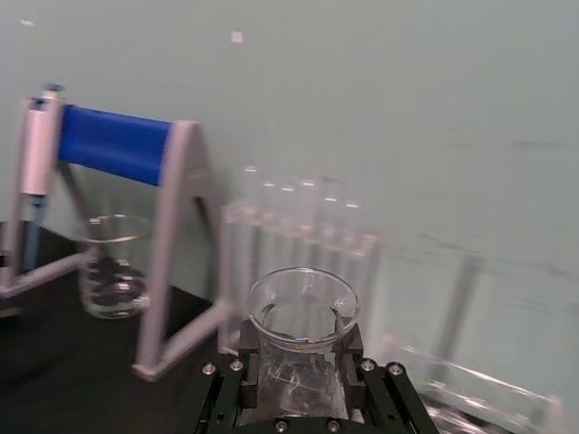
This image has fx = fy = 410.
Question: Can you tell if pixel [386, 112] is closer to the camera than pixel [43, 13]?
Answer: Yes

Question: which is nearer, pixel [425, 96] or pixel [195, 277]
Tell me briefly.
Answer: Pixel [425, 96] is the nearer one.

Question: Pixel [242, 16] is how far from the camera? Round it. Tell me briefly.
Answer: 43 cm from the camera.

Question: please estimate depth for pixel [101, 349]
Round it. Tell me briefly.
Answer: Roughly 47 cm from the viewpoint.

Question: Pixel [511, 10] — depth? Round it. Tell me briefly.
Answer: 31 cm, roughly.

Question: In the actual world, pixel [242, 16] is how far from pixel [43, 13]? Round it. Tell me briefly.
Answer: Around 38 cm, point to point.

